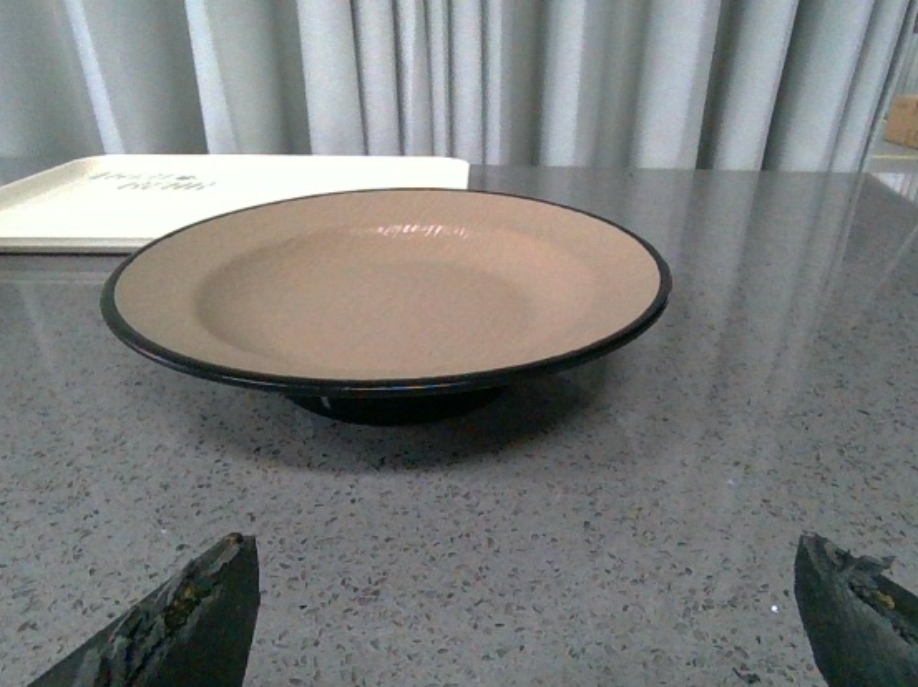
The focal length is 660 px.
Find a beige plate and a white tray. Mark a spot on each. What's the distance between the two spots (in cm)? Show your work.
Beige plate: at (382, 281), depth ≈ 33.5 cm
White tray: at (176, 201), depth ≈ 54.6 cm
Gap in the image plane ≈ 22.3 cm
Depth gap = 54.6 - 33.5 = 21.1 cm
Distance = √(gap in the image plane² + depth gap²) = √(22.3² + 21.1²) = 30.7 cm
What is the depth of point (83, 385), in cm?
28.2
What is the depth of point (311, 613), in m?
0.174
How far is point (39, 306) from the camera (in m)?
0.360
